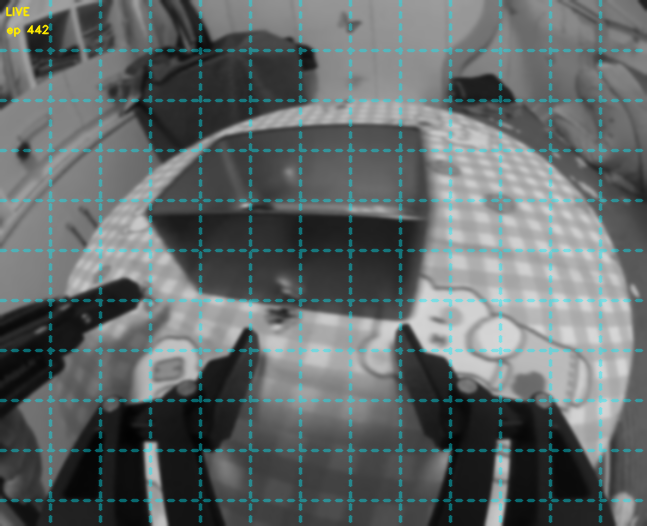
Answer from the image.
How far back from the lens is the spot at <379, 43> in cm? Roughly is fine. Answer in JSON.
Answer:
{"result_cm": 109}
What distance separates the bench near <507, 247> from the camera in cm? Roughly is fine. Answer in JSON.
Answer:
{"result_cm": 16}
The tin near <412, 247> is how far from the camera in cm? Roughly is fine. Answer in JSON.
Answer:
{"result_cm": 10}
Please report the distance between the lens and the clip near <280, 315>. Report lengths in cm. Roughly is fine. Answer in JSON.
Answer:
{"result_cm": 15}
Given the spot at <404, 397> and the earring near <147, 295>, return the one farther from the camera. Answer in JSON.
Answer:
{"result": "earring near <147, 295>"}
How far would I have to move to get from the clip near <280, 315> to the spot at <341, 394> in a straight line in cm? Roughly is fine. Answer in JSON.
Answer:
{"result_cm": 6}
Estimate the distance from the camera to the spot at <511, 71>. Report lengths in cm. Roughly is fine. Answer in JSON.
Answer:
{"result_cm": 101}
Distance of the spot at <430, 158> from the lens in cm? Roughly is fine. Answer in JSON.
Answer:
{"result_cm": 25}
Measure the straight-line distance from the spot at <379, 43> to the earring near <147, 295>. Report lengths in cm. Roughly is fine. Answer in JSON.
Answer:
{"result_cm": 157}
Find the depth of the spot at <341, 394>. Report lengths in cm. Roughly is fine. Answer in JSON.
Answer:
{"result_cm": 12}
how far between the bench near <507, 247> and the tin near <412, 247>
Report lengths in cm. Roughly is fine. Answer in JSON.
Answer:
{"result_cm": 11}
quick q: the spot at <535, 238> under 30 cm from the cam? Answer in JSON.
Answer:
{"result": true}
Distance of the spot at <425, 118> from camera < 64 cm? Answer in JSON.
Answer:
{"result": true}
